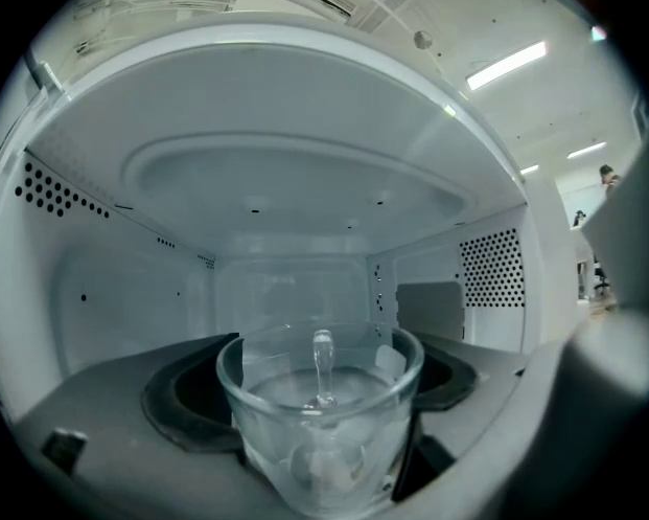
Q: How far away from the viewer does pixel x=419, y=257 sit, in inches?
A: 7.6 in
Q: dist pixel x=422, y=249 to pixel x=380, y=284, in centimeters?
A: 10.8 cm
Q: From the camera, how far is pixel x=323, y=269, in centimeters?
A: 28.6 cm
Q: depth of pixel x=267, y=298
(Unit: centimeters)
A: 25.6 cm
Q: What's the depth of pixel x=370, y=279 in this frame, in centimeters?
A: 30.2 cm
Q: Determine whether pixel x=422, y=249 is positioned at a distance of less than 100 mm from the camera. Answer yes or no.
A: no
